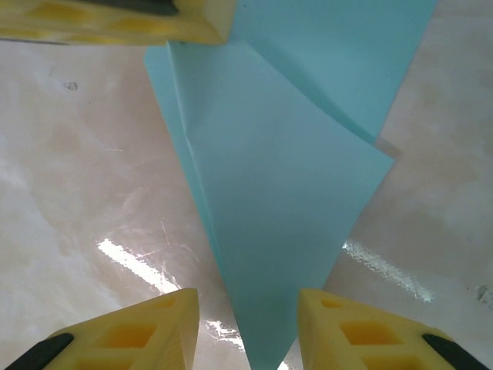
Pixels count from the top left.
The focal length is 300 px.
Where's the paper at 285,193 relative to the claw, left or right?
Right
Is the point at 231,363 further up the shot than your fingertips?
No
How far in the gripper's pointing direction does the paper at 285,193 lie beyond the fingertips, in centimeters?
Around 3.4 centimeters
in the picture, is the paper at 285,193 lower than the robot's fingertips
No
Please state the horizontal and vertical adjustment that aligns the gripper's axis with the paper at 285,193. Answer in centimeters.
1.4 centimeters to the right, 2.0 centimeters up
